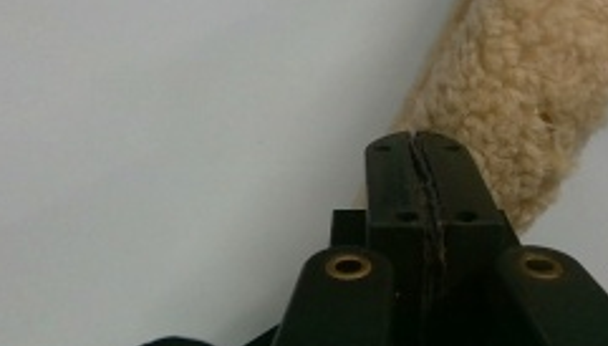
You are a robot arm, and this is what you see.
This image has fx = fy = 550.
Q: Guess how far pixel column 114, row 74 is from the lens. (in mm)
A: 262 millimetres.
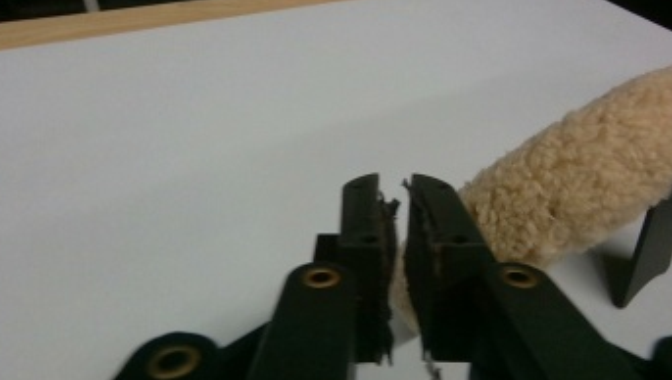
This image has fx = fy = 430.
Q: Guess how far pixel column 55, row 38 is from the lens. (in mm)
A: 333 millimetres.
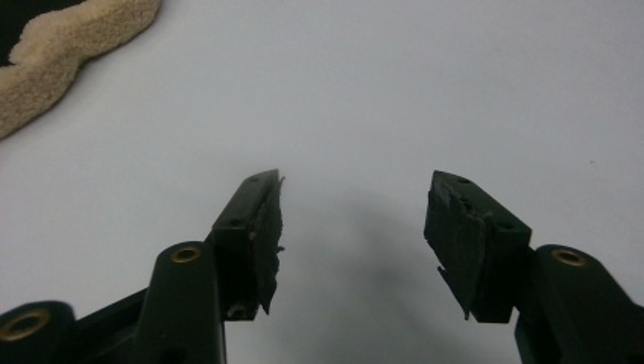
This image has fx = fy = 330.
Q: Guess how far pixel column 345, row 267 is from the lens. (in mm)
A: 155 millimetres.
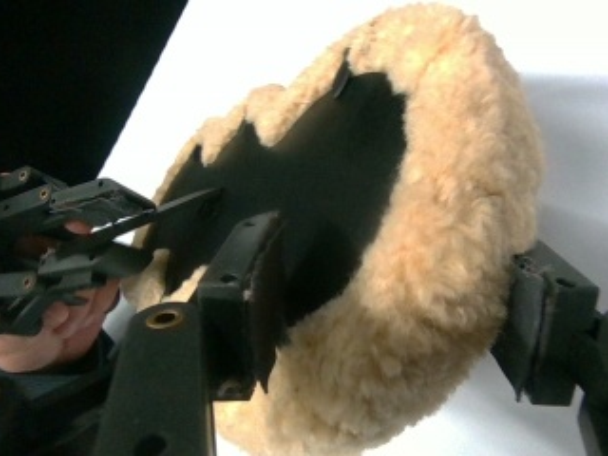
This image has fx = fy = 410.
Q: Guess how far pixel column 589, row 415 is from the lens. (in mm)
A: 62 millimetres.
